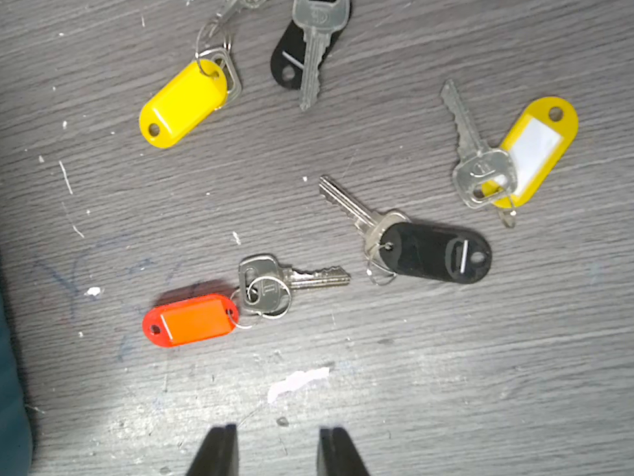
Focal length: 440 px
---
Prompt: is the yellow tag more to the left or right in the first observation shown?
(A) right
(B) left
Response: (B)

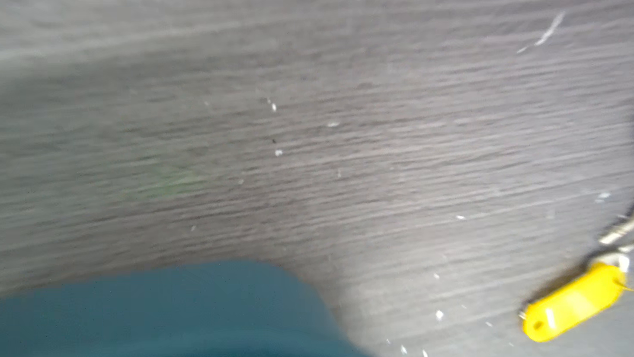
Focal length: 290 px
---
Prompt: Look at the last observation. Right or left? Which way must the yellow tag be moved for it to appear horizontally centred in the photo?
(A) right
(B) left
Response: (B)

